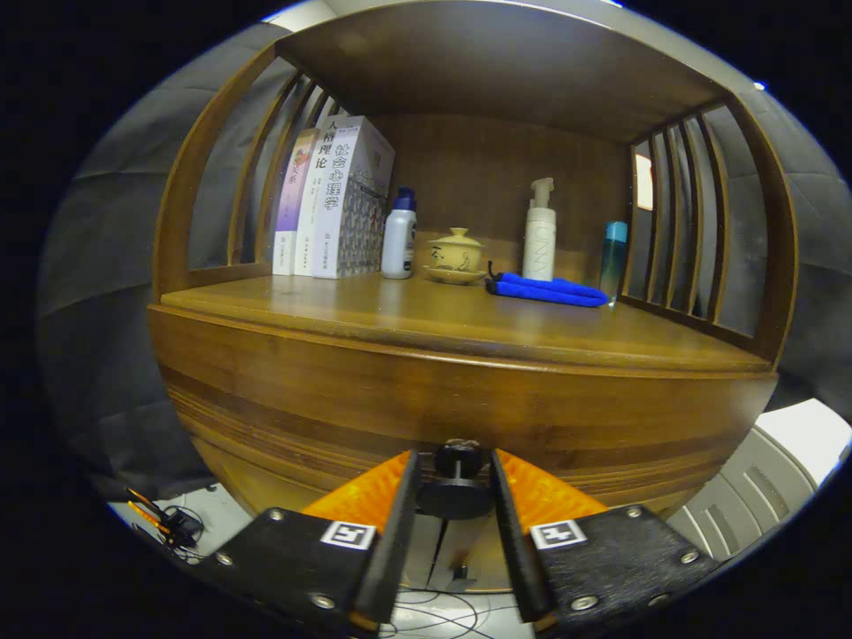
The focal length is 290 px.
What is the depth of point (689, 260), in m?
0.263
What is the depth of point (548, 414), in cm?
14.0
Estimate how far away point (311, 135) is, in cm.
25.8
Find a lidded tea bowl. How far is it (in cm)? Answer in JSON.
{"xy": [454, 255], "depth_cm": 35.2}
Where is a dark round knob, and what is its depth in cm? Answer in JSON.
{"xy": [454, 486], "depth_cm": 10.8}
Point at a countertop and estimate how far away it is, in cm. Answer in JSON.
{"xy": [374, 315], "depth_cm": 16.5}
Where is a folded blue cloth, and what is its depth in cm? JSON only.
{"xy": [549, 289], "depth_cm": 31.8}
